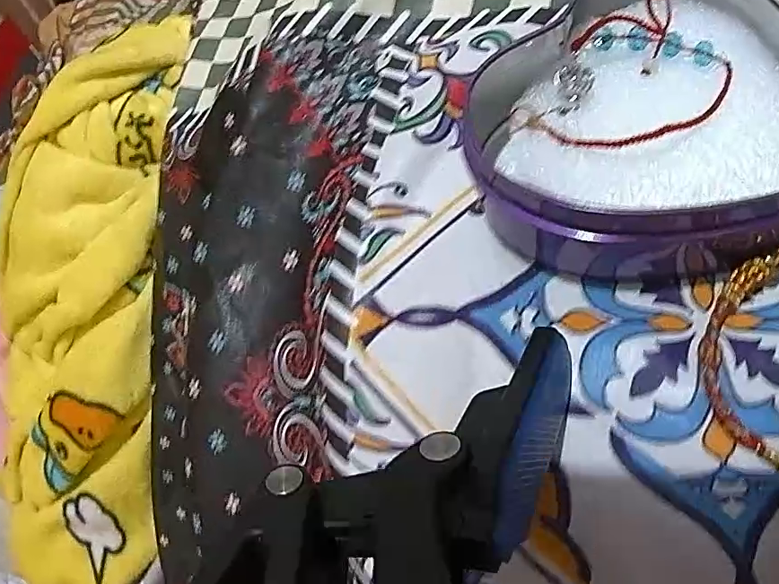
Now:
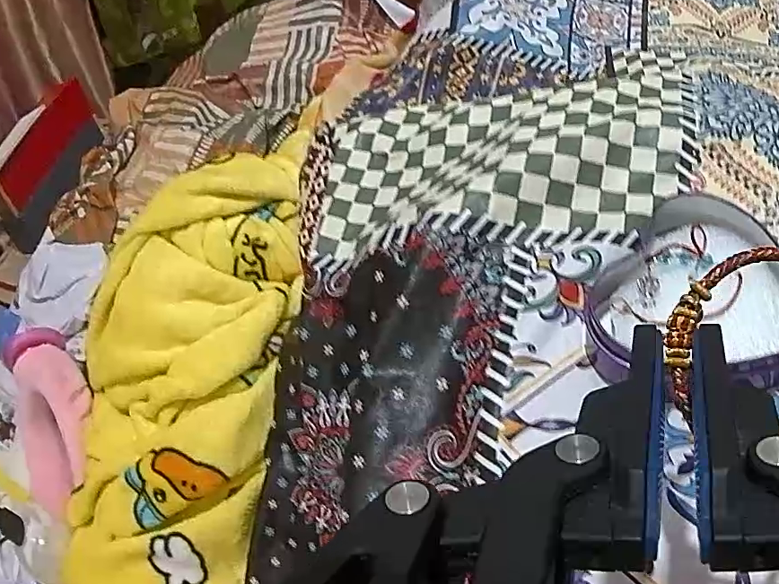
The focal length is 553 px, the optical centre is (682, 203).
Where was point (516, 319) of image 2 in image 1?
[382, 148]
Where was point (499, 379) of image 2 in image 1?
[352, 244]
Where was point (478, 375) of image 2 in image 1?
[329, 242]
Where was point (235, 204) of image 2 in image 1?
[122, 82]
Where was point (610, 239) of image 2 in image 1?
[528, 17]
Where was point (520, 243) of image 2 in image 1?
[401, 40]
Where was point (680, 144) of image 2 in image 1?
out of view
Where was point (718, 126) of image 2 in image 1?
out of view
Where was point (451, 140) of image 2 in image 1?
out of view
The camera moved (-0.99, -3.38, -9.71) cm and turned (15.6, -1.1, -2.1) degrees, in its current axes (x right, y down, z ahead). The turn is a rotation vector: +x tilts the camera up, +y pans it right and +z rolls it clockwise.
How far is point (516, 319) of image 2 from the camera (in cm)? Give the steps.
Same point in image 1: (382, 148)
Lens distortion: too large to triangulate
Depth ≈ 24.6 cm
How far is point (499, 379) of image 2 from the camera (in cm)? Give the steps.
Same point in image 1: (352, 244)
Lens distortion: too large to triangulate
Depth ≈ 22.4 cm
